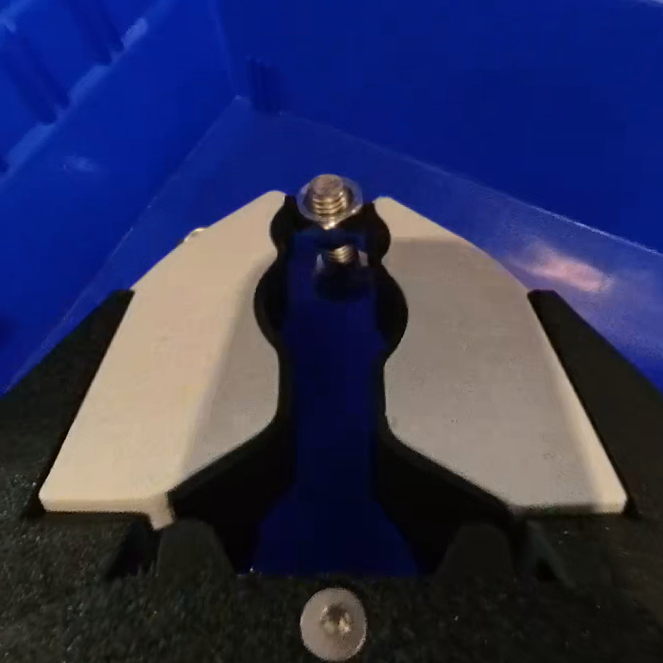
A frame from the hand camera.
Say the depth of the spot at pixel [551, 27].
0.122 m.
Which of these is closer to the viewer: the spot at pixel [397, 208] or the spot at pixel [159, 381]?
The spot at pixel [159, 381].
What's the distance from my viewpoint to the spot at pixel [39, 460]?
0.070 m.
